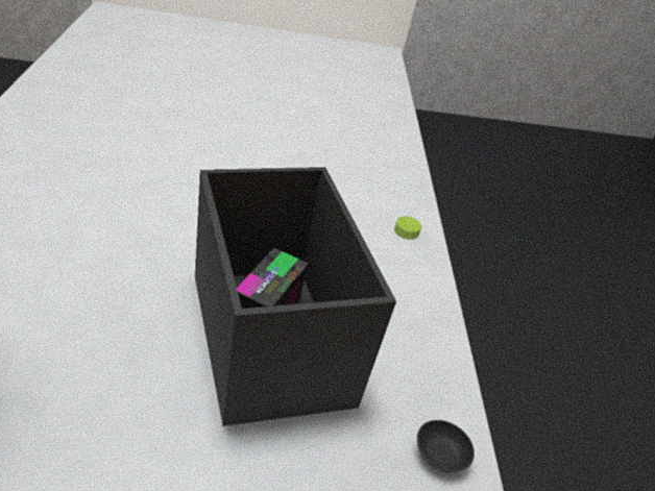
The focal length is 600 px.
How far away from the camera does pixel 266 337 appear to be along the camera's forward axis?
2.318 feet

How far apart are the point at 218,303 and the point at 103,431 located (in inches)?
8.88

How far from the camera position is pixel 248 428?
0.808m

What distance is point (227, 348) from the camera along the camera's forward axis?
28.59 inches

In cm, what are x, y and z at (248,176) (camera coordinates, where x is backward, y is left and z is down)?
(-90.3, 12.0, -10.5)

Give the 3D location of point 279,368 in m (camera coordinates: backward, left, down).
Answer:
(-0.754, 0.062, 0.156)

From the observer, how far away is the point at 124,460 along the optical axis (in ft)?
2.421

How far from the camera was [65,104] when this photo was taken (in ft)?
4.540

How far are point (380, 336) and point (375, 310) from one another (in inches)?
2.10

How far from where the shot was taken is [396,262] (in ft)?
3.759

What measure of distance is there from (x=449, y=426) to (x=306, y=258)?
1.192ft

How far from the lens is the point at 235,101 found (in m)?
1.541

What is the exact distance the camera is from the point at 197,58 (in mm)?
1707

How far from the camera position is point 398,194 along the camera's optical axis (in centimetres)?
133.0

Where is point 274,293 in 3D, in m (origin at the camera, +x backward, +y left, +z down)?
(-0.898, 0.080, 0.073)
